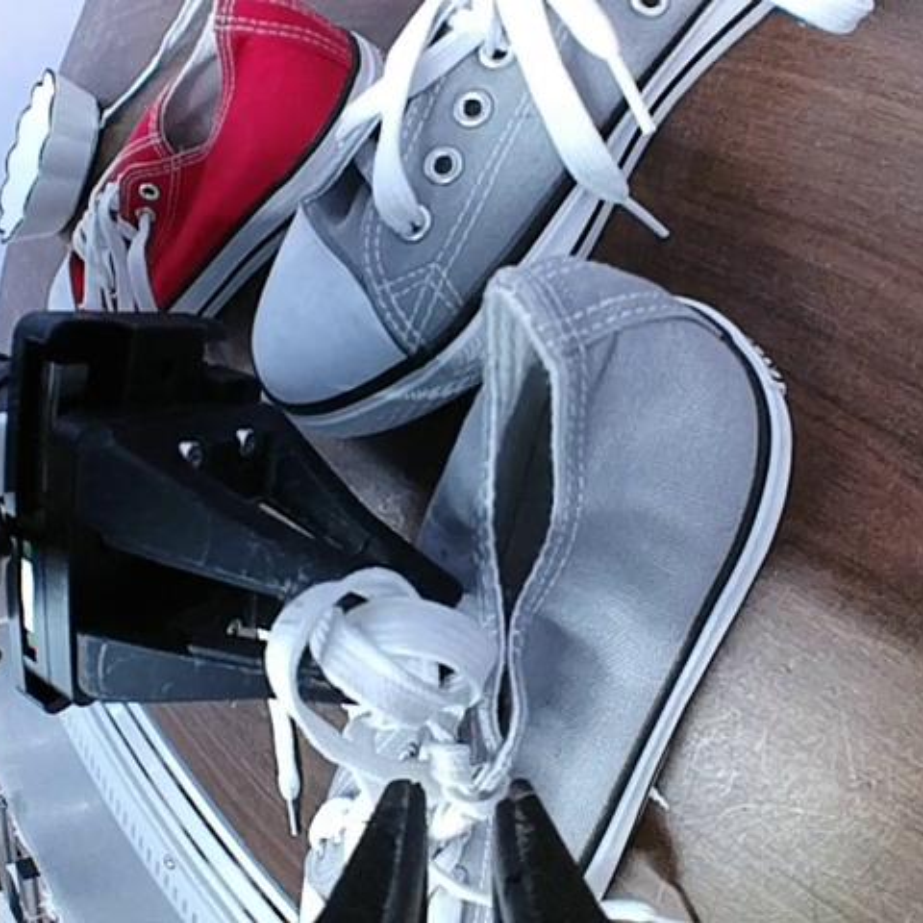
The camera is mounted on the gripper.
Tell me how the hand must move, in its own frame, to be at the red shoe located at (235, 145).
The displacement from the fingertips to the red shoe located at (235, 145) in the end-effector frame is 7.8 cm to the left, 10.6 cm up and 17.1 cm forward.
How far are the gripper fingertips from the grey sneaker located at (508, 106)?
From the fingertips, the distance to the grey sneaker located at (508, 106) comes to 14.4 cm.
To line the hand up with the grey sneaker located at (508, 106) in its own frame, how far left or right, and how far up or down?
To center the grey sneaker located at (508, 106) on the tool axis, the gripper moves 1.2 cm to the right and 10.7 cm up.
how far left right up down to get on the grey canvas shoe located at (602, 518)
In the wrist camera view, aligning the jaws with the grey canvas shoe located at (602, 518) takes a move of 2.8 cm to the right and 2.7 cm up.
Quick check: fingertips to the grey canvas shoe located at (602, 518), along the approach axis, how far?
The grey canvas shoe located at (602, 518) lies ahead of the gripper tips, along the gripper axis, by 4.5 cm.
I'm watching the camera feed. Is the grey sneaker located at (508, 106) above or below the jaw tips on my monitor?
The grey sneaker located at (508, 106) appears above the jaw tips in the picture.
